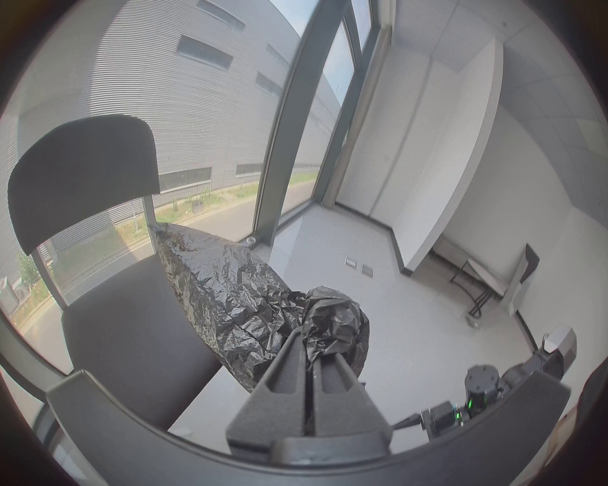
Taking depth into account, what's the distance between the point at x=388, y=226 and the point at x=298, y=196? ~5.6 feet
Taking depth into account, what's the distance between the point at x=360, y=204 and the point at x=422, y=186? ~3.4 feet
Taking depth into account, what's the distance between the point at x=212, y=285 and the point at x=403, y=179? ~9.5 feet
